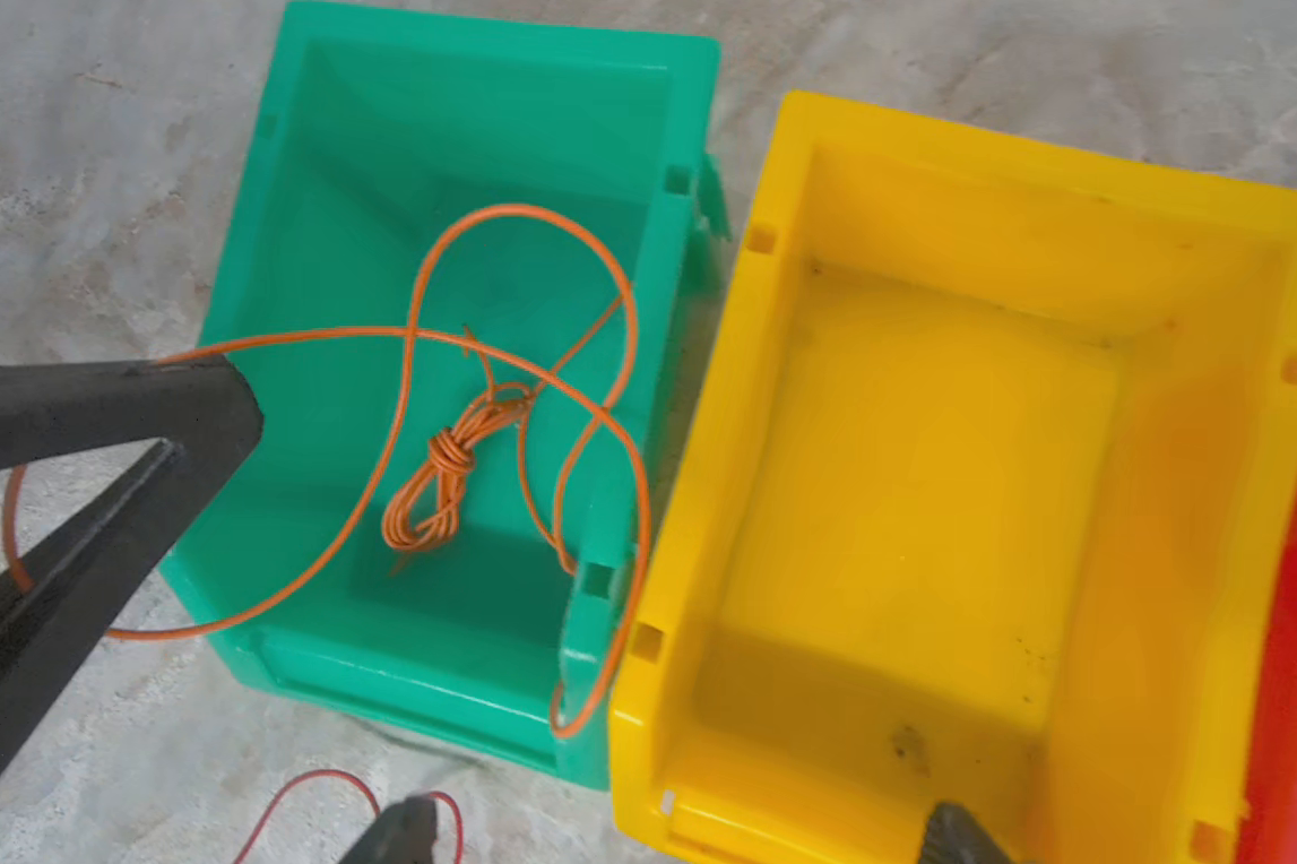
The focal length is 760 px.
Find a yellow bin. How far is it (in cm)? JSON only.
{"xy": [961, 580], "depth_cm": 22.9}
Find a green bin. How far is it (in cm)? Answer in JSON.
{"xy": [425, 119], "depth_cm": 23.8}
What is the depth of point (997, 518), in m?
0.230
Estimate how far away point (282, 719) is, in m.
0.265
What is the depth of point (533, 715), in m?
0.201
